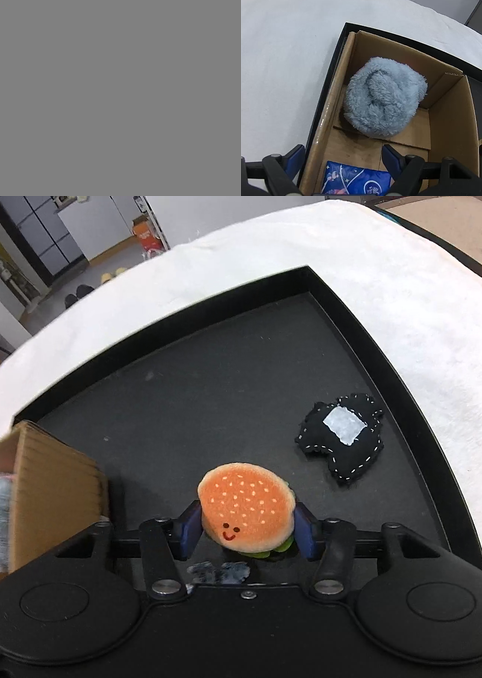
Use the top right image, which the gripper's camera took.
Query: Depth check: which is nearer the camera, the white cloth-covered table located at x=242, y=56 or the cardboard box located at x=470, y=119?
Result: Looks like the cardboard box.
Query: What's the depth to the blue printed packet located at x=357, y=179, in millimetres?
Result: The depth is 147 millimetres.
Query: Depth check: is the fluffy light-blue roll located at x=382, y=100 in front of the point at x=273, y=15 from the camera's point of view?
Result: yep
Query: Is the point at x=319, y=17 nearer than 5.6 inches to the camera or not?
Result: nope
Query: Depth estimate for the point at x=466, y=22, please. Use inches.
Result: 53.3 inches, roughly.
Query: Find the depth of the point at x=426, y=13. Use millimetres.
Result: The camera is 496 millimetres from the point at x=426, y=13.
